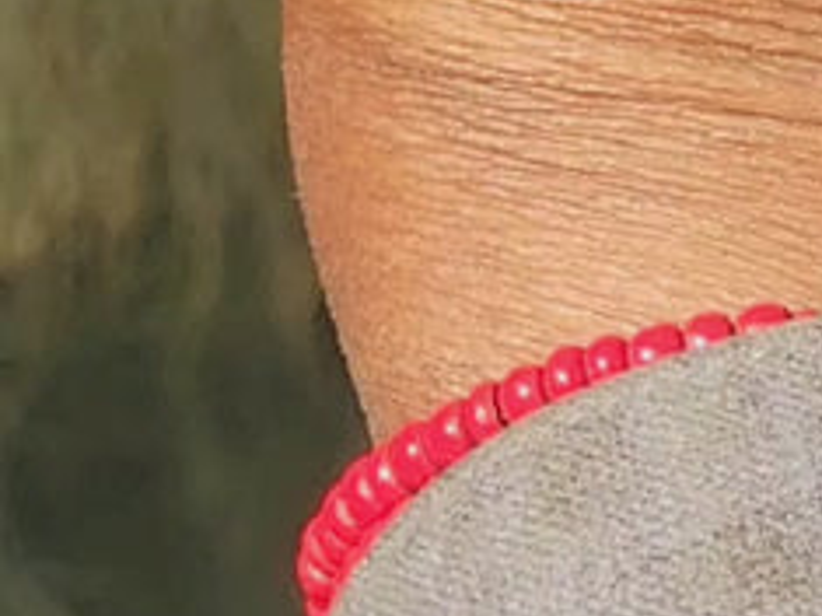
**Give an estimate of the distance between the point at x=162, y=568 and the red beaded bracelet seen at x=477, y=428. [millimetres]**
Approximately 108 mm

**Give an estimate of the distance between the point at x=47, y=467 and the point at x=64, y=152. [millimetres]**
Approximately 26 mm

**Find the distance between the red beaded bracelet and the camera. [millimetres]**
Approximately 271 mm

